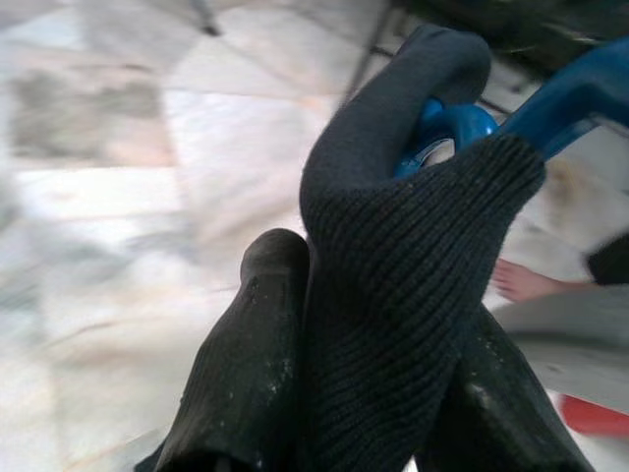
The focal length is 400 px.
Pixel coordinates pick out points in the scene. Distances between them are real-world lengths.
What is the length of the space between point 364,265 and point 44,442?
2.441 ft

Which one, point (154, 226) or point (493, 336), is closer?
point (493, 336)

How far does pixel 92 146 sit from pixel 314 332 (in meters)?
0.929

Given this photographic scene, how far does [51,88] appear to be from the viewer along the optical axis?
0.869m

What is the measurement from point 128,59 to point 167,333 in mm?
669

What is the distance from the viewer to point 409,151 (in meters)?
0.096

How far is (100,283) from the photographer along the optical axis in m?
0.710

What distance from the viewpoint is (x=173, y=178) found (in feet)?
2.737

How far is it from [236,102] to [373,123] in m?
0.917

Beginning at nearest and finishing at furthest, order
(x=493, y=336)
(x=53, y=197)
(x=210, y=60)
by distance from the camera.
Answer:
(x=493, y=336) → (x=53, y=197) → (x=210, y=60)

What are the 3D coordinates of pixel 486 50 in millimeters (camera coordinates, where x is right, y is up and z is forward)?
(50, 55, 115)

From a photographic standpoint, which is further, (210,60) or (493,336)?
(210,60)

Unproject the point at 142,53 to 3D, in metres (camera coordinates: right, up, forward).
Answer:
(-0.417, 0.448, 0.949)

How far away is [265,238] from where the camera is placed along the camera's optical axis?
0.092 metres

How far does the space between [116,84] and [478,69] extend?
98.5 cm

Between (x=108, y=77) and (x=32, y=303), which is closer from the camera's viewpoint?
(x=32, y=303)

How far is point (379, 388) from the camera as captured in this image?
56mm

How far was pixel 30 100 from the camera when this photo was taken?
0.850 metres

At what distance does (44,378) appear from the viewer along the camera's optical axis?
2.057 feet

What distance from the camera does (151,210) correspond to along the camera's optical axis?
797mm

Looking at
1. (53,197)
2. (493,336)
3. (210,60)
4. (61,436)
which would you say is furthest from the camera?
(210,60)

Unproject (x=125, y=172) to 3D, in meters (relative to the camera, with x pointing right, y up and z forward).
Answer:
(-0.397, 0.137, 0.822)

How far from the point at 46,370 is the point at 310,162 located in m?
0.736
